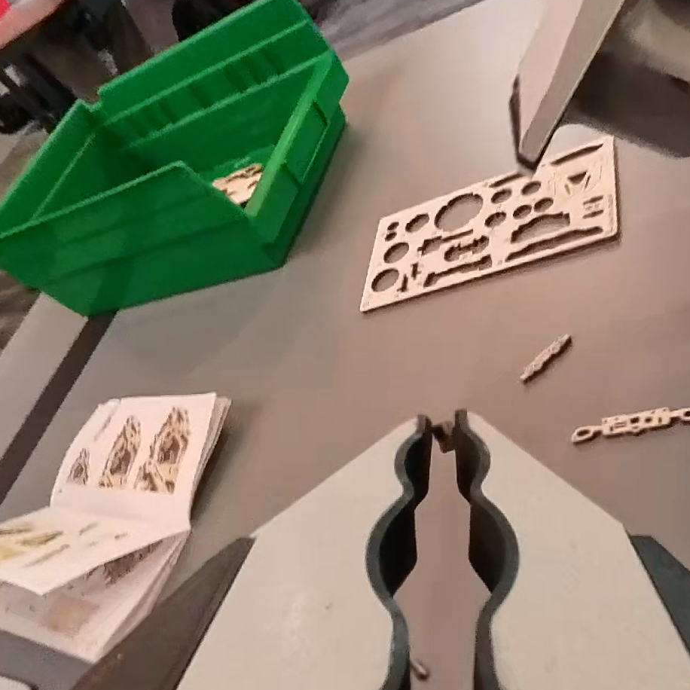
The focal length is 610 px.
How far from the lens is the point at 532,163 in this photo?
0.545ft

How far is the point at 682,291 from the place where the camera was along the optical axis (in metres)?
0.282

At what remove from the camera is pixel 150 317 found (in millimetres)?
592

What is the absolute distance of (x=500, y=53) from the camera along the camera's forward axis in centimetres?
53.6

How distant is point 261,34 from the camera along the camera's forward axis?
0.602 meters

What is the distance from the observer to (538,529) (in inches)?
3.47

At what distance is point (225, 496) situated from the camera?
0.376m

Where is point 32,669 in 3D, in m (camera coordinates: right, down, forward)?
(-0.190, 0.204, 0.373)

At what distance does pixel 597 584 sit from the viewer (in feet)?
0.248

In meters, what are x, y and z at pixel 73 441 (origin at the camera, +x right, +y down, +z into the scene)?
(-0.212, 0.088, 0.528)

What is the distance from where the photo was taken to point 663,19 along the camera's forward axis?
0.174 m
